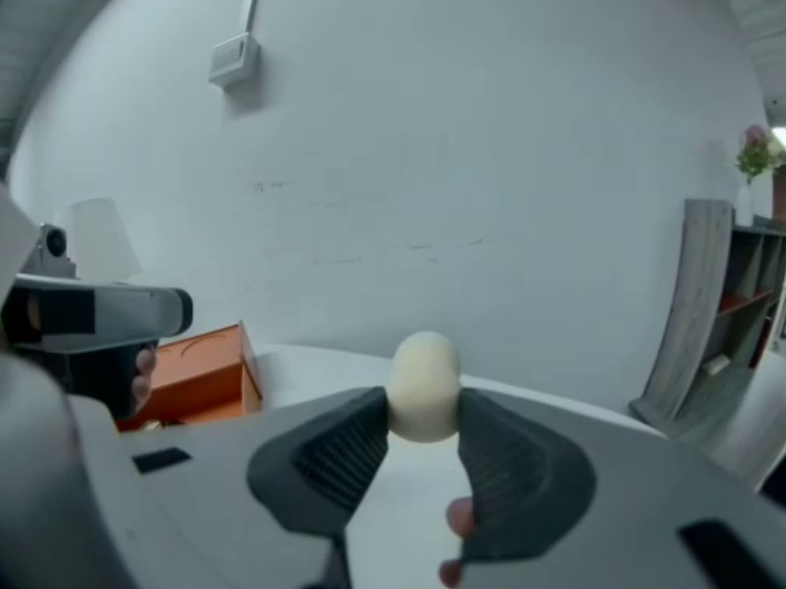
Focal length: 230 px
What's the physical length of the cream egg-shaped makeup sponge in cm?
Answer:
Roughly 5 cm.
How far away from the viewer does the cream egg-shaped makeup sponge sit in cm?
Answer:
Roughly 9 cm.
